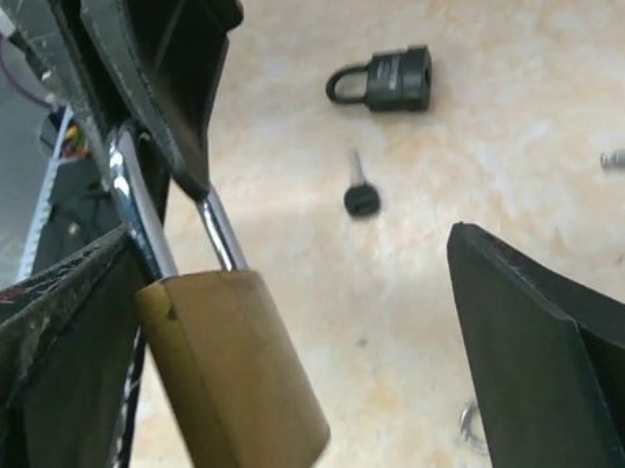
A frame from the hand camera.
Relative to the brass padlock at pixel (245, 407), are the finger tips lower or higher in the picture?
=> higher
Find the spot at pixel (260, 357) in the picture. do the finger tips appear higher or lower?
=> higher
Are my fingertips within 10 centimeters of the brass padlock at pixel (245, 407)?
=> yes
